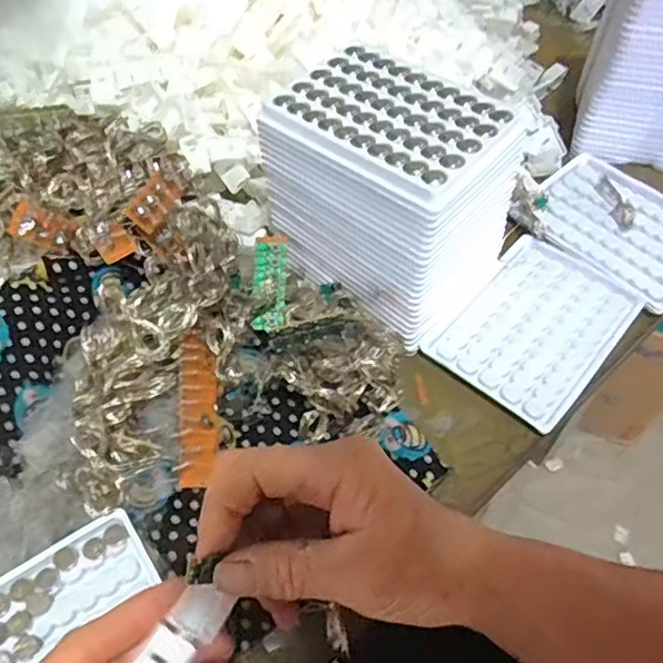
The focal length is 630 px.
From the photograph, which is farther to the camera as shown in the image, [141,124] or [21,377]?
[141,124]

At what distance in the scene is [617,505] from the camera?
42.75 inches

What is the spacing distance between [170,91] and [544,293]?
0.310m

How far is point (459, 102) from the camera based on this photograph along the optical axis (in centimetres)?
35.7

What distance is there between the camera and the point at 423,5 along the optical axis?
49.9cm

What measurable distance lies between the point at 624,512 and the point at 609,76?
85.9cm

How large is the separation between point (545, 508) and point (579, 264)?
725mm

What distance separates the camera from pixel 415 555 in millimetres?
243

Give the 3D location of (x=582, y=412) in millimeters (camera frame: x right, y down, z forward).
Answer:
(447, 144, 1114)

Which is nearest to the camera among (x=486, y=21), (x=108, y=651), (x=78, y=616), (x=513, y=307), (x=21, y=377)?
(x=108, y=651)

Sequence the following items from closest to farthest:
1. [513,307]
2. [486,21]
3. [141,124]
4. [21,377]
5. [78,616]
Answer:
[78,616] → [21,377] → [513,307] → [141,124] → [486,21]

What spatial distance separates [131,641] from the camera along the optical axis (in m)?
0.244

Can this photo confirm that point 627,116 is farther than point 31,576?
Yes

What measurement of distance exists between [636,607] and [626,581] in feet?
0.040

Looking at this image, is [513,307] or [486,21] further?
[486,21]

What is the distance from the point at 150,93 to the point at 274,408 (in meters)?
0.262

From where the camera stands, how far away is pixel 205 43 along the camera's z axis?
480 millimetres

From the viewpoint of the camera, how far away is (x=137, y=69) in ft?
1.574

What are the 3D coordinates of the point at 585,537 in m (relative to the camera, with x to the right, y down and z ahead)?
(0.426, 0.345, 1.047)

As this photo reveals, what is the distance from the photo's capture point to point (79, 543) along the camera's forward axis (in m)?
0.331

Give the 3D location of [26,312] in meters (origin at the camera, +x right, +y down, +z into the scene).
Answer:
(-0.187, -0.012, 0.384)

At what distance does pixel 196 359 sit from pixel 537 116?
0.340 metres

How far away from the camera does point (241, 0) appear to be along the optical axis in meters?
0.480
